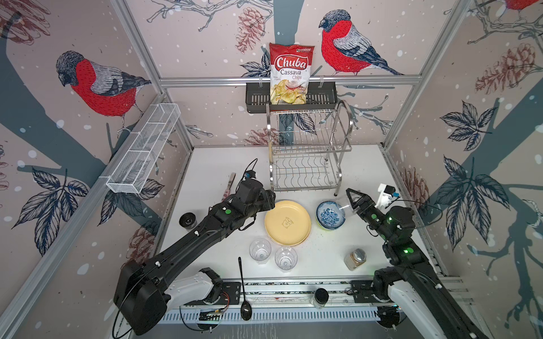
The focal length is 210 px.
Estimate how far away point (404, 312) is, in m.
0.588
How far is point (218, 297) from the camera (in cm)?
72.0
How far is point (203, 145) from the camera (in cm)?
127.0
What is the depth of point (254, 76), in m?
0.970
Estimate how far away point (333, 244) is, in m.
0.868
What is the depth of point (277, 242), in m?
0.827
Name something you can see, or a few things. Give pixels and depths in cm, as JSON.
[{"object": "clear drinking glass", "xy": [260, 250], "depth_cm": 84.5}, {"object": "chrome two-tier dish rack", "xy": [307, 155], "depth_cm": 111.9}, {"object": "black lid spice jar", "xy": [185, 219], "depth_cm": 81.6}, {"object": "white wire mesh basket", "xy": [143, 147], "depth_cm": 80.3}, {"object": "pink spotted handle knife", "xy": [232, 178], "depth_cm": 107.7}, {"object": "black spoon", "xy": [246, 312], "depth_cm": 70.8}]
